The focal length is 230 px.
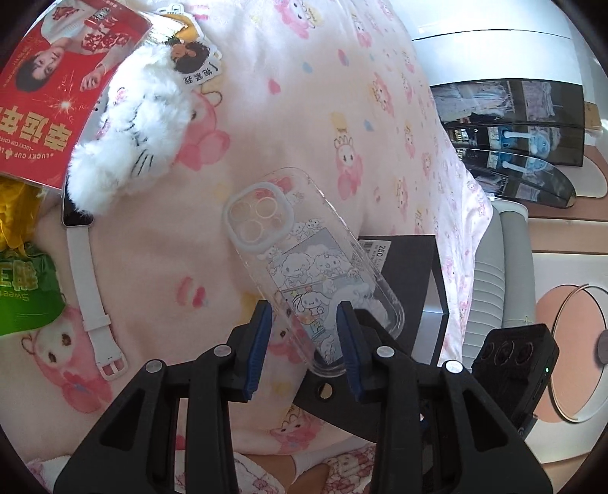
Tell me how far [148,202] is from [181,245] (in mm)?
35

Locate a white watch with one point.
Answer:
[87, 274]

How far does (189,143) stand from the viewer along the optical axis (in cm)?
12.8

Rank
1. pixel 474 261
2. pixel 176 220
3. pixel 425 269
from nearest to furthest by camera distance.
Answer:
1. pixel 176 220
2. pixel 425 269
3. pixel 474 261

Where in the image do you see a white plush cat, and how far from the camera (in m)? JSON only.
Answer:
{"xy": [133, 133], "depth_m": 0.078}

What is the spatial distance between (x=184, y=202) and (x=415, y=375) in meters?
0.151

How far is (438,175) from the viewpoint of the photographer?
72.5 cm

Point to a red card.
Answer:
[49, 95]

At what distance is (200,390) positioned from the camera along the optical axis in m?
0.059

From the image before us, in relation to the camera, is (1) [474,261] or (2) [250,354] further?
(1) [474,261]

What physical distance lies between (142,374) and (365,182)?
30.9 cm

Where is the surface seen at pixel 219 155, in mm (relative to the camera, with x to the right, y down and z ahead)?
(-57, -65, 147)

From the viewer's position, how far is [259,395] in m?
0.187

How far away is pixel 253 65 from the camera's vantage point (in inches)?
5.93

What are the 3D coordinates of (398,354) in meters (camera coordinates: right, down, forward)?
(0.036, 0.040, 0.076)

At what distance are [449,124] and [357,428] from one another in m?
2.058

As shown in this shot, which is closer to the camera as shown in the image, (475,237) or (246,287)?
(246,287)

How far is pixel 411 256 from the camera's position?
250 millimetres

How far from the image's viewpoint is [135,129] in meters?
0.078

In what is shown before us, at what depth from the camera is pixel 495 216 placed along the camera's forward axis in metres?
1.032
